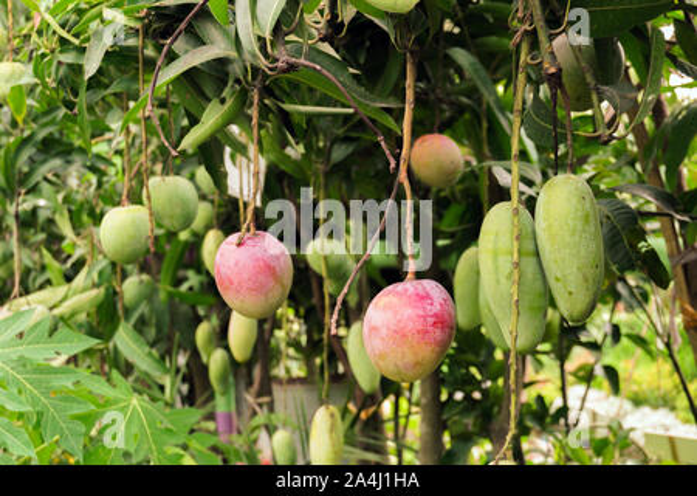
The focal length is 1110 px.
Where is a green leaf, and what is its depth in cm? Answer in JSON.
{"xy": [482, 82], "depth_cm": 145.9}
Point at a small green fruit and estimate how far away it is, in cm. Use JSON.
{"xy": [466, 290], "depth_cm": 130.2}
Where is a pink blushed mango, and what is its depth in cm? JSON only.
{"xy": [409, 329], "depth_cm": 103.6}
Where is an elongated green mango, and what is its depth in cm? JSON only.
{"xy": [570, 245], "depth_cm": 103.6}
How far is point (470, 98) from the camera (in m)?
1.743
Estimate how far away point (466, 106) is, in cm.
172.4
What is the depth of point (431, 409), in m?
2.003
